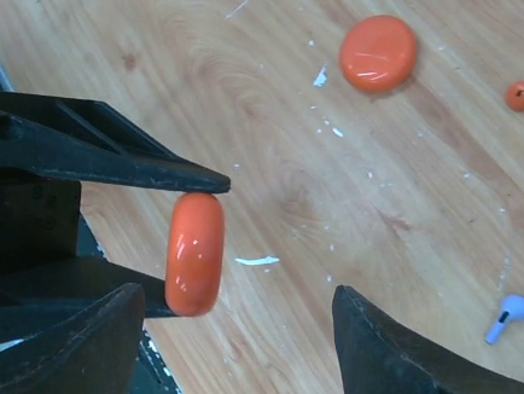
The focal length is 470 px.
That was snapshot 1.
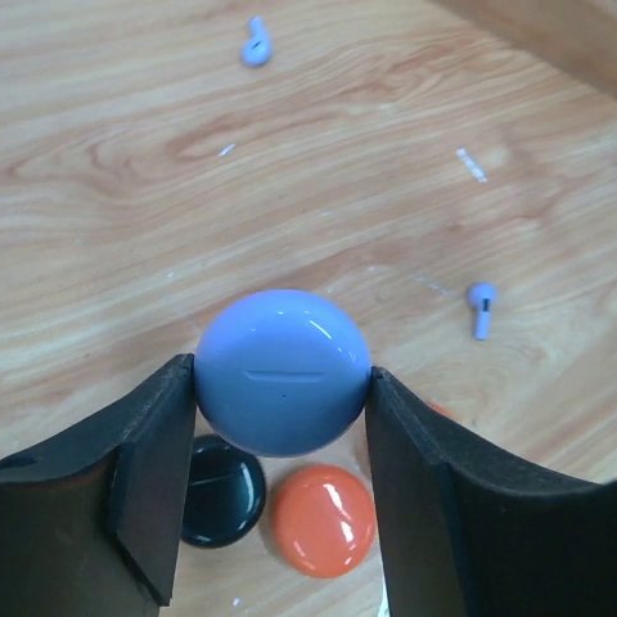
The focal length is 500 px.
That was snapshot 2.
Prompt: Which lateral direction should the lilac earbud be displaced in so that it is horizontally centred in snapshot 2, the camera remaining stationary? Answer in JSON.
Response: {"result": "left"}

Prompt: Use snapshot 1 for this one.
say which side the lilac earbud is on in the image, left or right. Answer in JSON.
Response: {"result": "right"}

